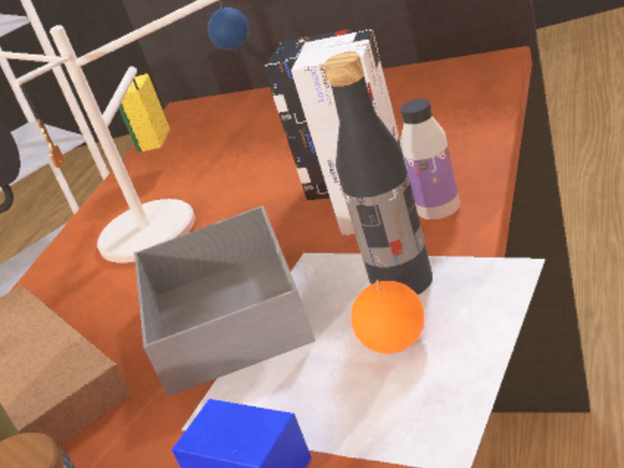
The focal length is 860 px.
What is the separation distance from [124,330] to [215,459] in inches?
11.81

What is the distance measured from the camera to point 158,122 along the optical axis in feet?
3.771

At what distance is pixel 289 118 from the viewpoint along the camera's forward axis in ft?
3.139

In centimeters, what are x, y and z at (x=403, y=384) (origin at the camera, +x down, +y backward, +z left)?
(12.4, -70.8, -7.6)

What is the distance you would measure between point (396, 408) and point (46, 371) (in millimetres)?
332

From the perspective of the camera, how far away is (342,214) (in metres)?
0.913

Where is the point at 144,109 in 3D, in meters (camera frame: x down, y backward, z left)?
(-0.161, -1.118, 0.216)

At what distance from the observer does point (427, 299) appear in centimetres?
79.5

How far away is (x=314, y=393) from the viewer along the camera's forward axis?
0.729 meters

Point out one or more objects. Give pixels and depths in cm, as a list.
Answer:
- bottle (376, 183): 73.8 cm
- sponge (144, 115): 112.2 cm
- box (33, 365): 81.0 cm

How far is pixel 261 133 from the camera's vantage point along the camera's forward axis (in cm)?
121.6

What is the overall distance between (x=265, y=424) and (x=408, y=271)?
220mm

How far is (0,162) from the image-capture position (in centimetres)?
100.5

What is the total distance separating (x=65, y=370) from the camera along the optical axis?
789 millimetres

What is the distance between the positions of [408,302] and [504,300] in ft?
0.328
